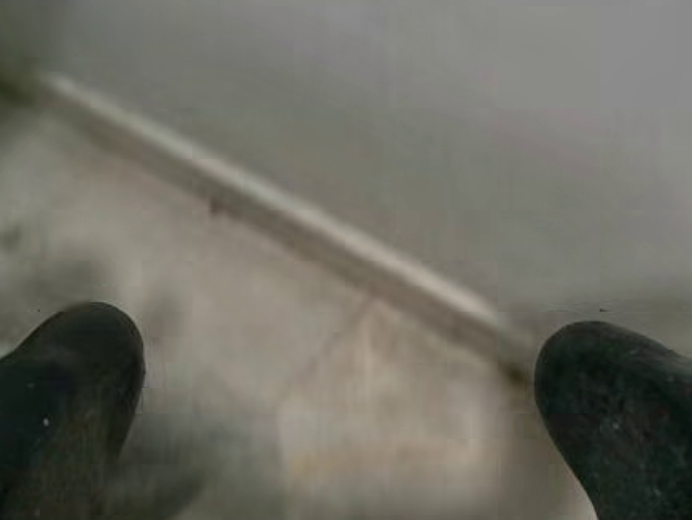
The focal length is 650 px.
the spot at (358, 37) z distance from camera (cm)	40.5
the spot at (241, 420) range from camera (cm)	67.6
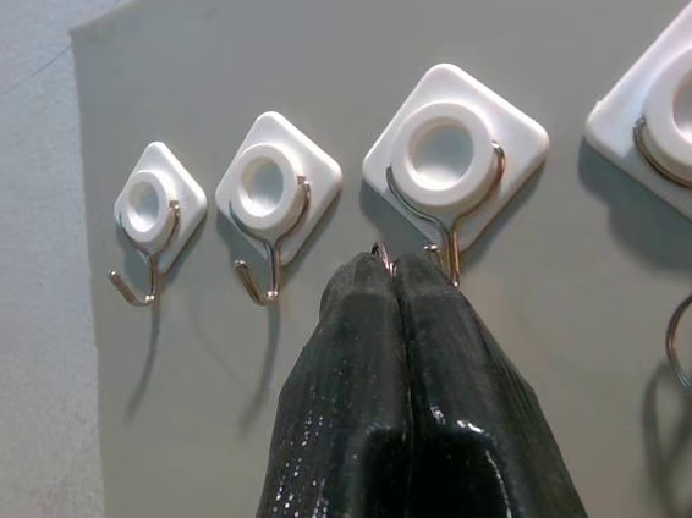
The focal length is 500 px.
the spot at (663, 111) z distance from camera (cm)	10.3
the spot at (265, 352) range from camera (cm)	16.8
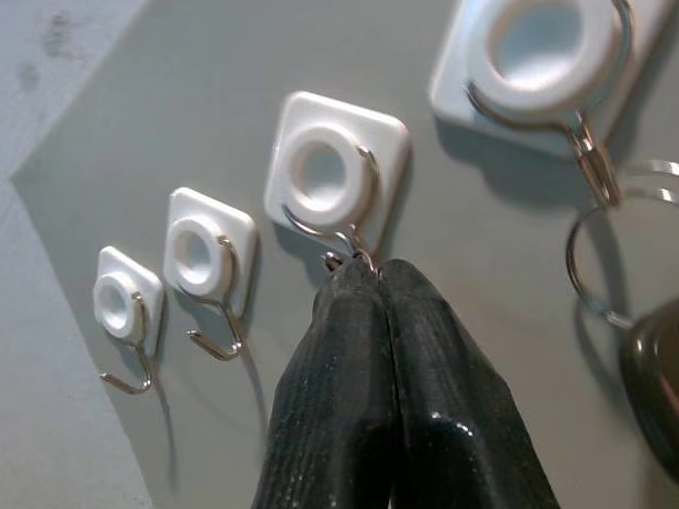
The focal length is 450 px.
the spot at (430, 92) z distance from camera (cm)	10.7
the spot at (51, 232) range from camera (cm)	21.6
